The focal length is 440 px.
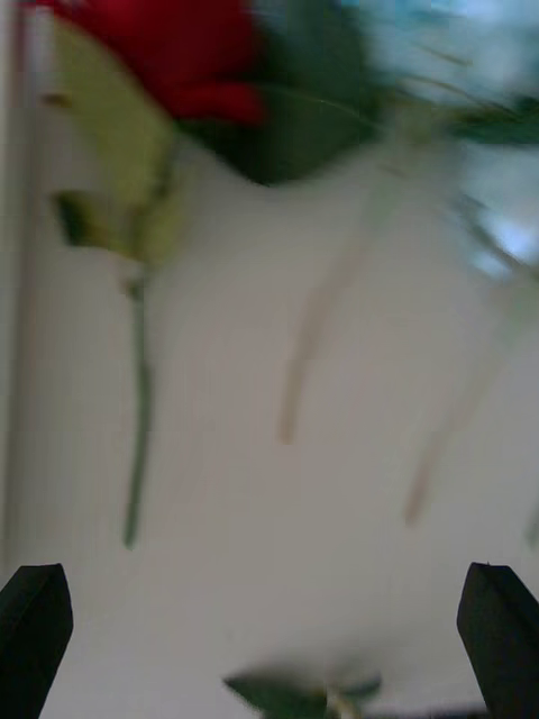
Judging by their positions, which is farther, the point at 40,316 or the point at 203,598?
the point at 203,598

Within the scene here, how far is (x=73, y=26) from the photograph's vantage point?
0.518 ft

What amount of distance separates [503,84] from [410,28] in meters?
0.068

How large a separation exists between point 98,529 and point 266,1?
305 millimetres

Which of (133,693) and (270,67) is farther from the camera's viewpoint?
(133,693)

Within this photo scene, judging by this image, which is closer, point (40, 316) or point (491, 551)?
point (40, 316)

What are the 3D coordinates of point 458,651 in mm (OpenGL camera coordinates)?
(182, -276, -413)

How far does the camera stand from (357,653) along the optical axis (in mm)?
376

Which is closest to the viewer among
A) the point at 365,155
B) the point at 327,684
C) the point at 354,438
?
the point at 365,155

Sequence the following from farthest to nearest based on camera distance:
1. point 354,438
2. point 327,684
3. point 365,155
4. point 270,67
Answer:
point 327,684, point 354,438, point 365,155, point 270,67

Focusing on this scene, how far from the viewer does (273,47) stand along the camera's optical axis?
0.209 meters

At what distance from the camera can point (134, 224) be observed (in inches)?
8.91

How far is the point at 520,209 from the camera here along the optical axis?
293mm

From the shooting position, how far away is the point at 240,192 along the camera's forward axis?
0.242 m

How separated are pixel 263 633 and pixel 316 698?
0.091 metres

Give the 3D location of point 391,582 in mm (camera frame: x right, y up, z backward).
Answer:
(103, -184, -362)

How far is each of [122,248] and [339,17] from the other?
6.18 inches

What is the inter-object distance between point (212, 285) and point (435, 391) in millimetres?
177

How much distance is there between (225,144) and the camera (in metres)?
0.222

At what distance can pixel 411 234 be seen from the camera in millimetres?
277

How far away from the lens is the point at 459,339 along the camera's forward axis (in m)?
0.310

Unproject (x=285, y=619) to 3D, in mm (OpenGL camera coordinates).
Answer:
(15, -204, -342)

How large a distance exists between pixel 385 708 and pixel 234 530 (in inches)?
10.57
